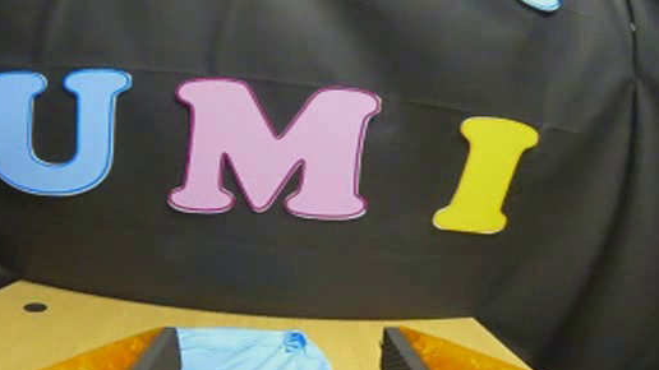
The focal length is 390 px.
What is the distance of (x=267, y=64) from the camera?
24.70 inches

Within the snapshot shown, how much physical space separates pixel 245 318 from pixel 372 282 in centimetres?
28.6

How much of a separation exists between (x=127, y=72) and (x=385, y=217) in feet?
1.894

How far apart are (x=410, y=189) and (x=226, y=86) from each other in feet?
1.320

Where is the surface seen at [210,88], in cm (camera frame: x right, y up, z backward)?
(-20.1, 19.0, -62.5)

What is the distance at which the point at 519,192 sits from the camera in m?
0.774

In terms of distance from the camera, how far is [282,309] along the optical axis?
0.789m

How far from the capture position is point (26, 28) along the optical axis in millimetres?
515

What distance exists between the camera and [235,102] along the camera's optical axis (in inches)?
25.16

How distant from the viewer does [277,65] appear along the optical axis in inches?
24.86

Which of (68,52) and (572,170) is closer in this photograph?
(68,52)

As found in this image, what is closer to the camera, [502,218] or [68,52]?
[68,52]

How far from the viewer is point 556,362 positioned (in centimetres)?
79.5

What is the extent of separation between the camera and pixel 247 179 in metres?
0.682

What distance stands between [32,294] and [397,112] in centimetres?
90.9

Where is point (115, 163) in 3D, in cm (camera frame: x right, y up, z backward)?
(-39.5, 4.7, -64.1)

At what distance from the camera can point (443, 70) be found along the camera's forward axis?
0.679 meters

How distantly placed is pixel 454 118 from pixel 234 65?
0.420 metres

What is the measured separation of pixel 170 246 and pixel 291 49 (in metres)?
0.481

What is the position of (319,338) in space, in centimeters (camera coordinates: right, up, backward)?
(-1.1, -35.0, -72.2)
